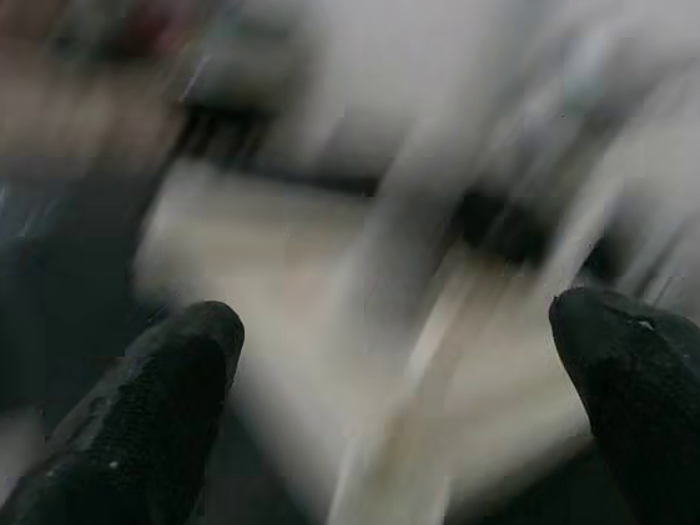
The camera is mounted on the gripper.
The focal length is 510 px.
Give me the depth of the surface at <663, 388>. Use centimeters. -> Approximately 6.6 cm
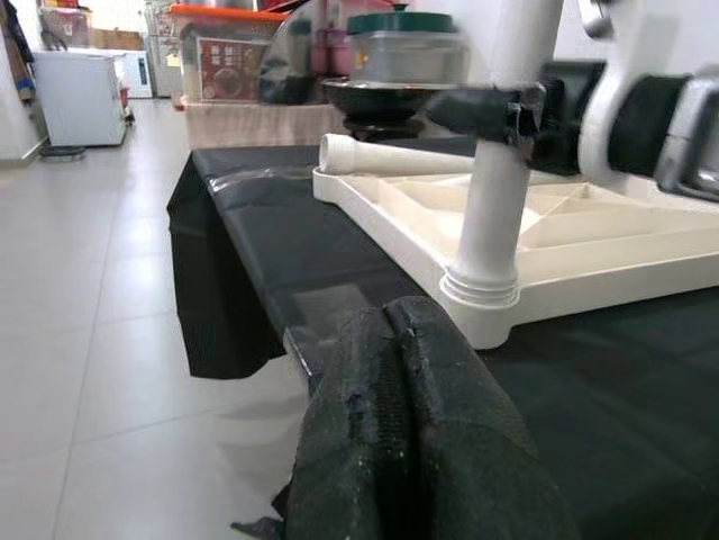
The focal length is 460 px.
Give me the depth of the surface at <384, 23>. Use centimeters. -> Approximately 123.3 cm
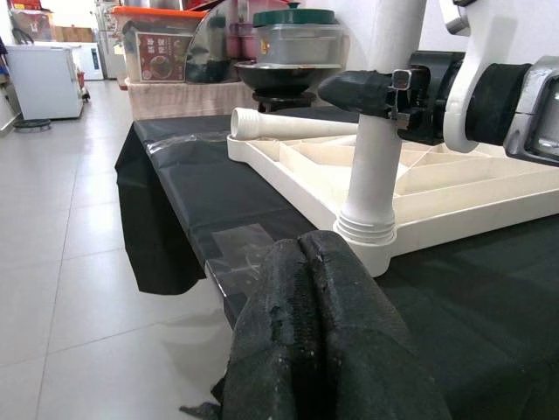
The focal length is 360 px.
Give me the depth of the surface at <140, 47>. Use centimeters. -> Approximately 136.8 cm
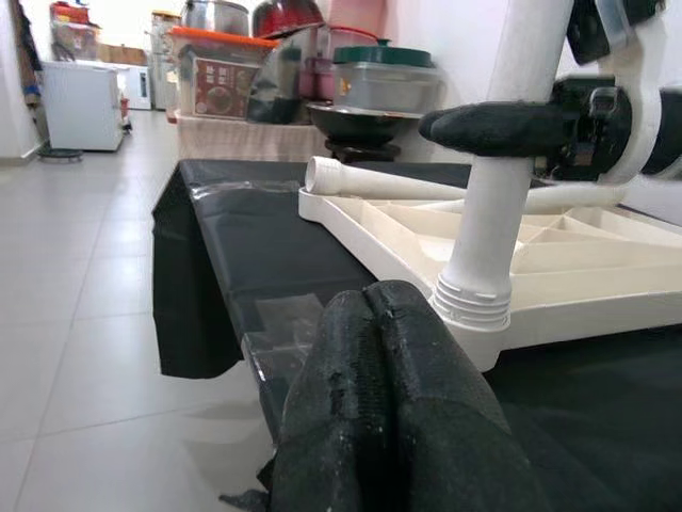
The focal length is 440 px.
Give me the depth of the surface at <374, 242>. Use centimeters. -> Approximately 43.7 cm
